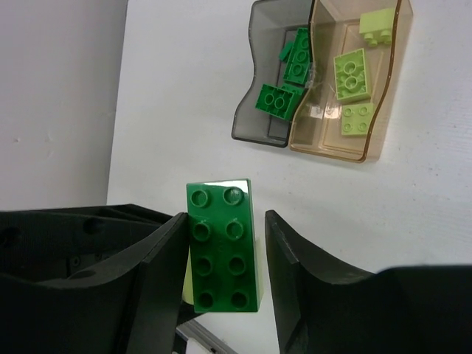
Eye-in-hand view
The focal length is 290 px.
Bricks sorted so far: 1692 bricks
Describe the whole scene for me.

A black gripper holds a green studded toy brick over a white surface. Near the top are two see-through bins side by side, a grey one with green bricks and a tan one with yellow-green bricks.

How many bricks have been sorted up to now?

So far, 1692 bricks have been sorted.

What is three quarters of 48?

36

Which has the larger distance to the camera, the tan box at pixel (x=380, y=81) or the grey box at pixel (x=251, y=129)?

grey box

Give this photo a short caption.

Gripper holding a green toy brick

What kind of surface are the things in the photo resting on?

A plain white tabletop

